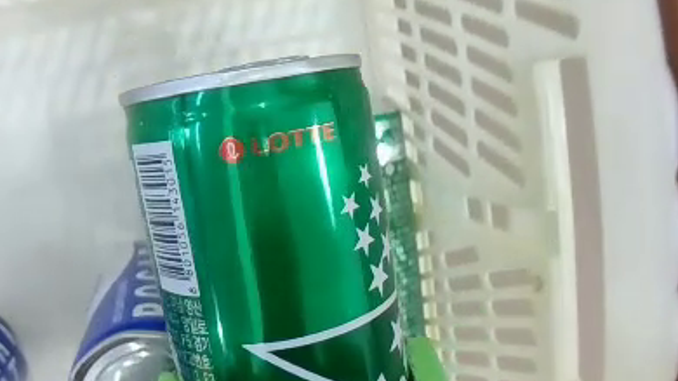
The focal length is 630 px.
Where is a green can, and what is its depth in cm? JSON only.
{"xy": [280, 312], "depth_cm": 10.8}
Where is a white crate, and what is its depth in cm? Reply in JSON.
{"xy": [593, 206], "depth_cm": 16.3}
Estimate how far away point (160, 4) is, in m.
0.281
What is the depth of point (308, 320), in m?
0.109
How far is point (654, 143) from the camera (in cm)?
13.0
